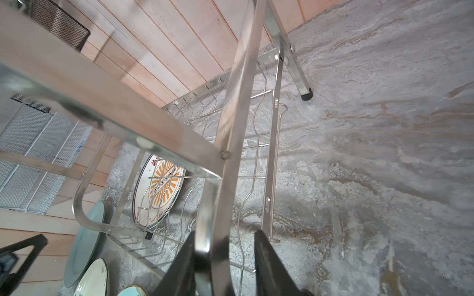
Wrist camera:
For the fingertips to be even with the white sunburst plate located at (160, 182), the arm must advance 26.0 cm.
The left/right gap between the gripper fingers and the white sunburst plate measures 16.5 cm left.
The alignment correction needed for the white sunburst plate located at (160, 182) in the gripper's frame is 16.5 cm left and 16.6 cm down.
